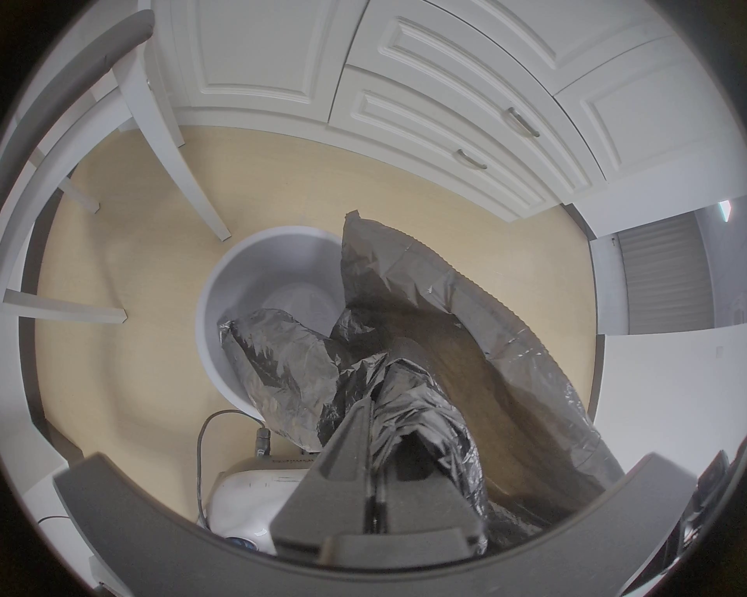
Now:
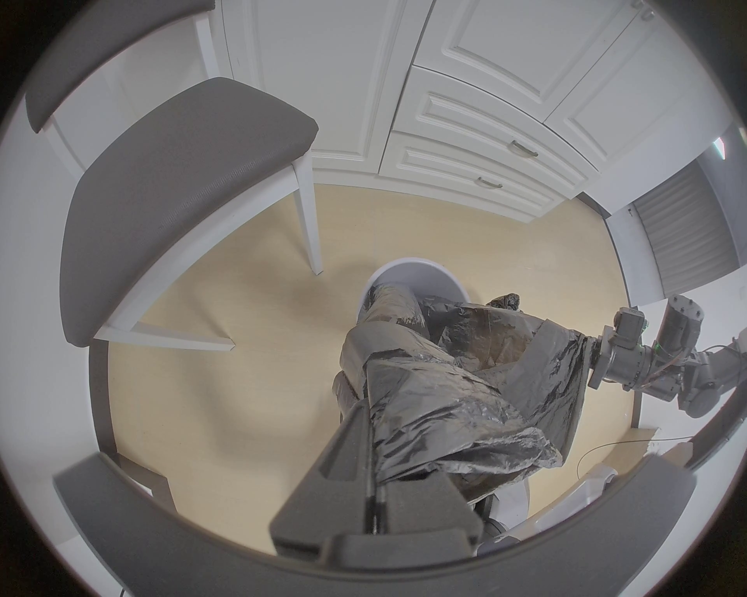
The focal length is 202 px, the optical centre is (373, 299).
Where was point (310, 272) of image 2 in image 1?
[215, 237]
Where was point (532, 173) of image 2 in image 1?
[527, 160]
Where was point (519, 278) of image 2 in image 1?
[487, 281]
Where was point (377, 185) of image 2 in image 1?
[328, 140]
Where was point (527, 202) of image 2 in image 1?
[514, 196]
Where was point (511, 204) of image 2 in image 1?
[494, 194]
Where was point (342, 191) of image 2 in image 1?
[284, 141]
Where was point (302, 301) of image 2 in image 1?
[199, 273]
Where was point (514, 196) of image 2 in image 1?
[499, 184]
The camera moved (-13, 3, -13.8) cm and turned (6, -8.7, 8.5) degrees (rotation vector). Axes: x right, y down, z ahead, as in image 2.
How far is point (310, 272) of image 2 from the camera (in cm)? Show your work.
Same point in image 1: (215, 237)
Lens distortion: too large to triangulate
Estimated depth ≈ 58.1 cm
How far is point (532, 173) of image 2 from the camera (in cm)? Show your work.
Same point in image 1: (527, 160)
Lens distortion: too large to triangulate
Estimated depth ≈ 51.5 cm
